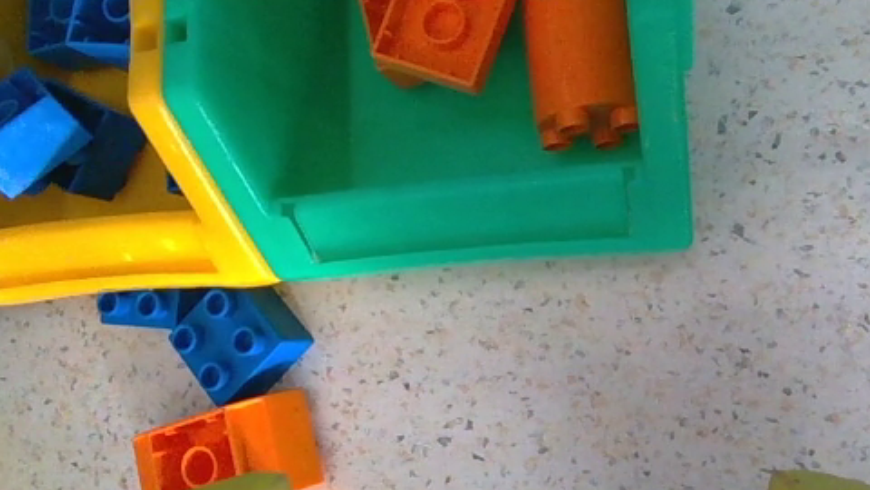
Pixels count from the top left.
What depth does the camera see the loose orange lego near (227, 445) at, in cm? Approx. 22 cm
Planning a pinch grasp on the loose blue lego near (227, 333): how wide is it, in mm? Approx. 35 mm
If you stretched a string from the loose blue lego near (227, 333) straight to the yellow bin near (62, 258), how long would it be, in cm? Approx. 6 cm
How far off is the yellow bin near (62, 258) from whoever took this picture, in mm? Approx. 220 mm
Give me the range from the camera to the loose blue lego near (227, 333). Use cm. Approx. 23 cm
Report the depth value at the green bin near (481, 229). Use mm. Approx. 188 mm
